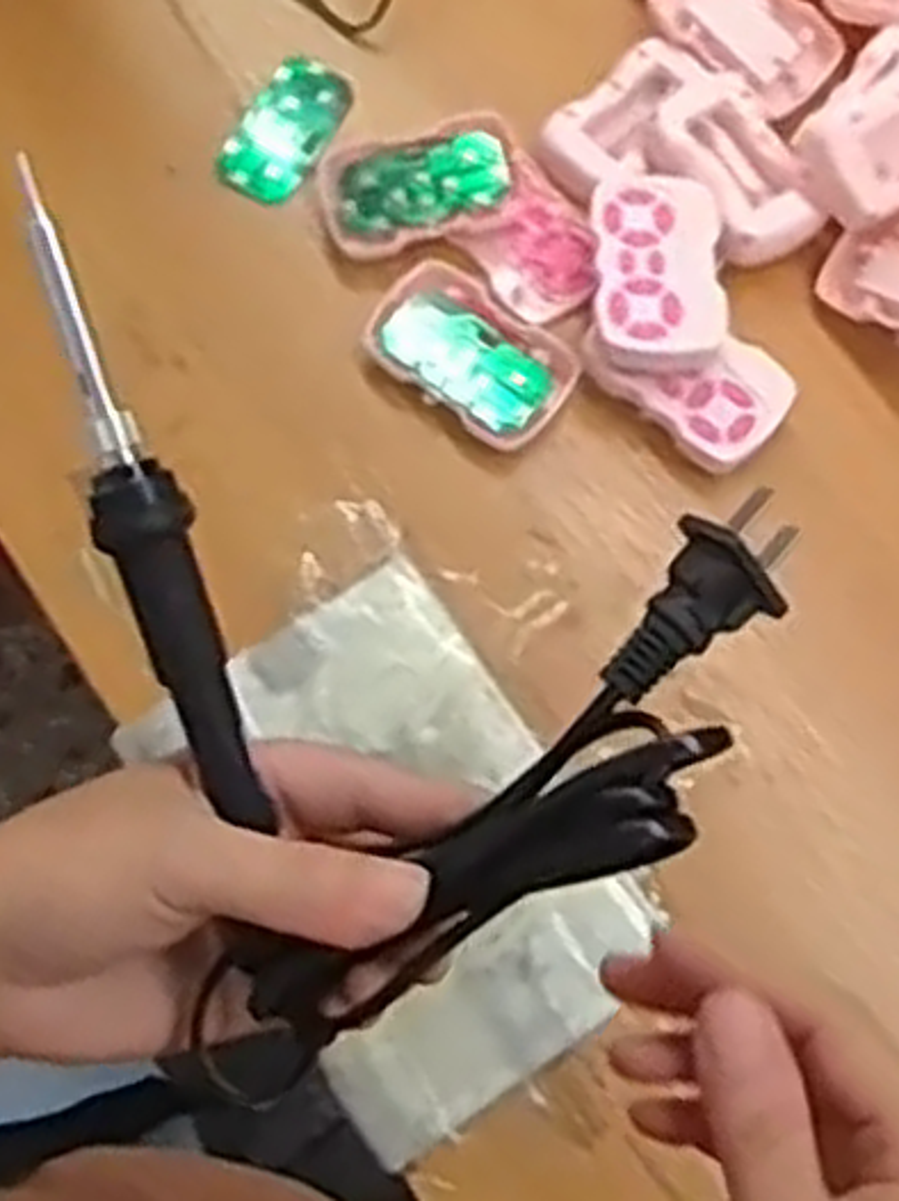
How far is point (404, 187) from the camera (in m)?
0.68
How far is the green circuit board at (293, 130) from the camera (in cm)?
71.4
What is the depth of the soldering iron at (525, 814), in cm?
35.7
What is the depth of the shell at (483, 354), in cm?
67.7
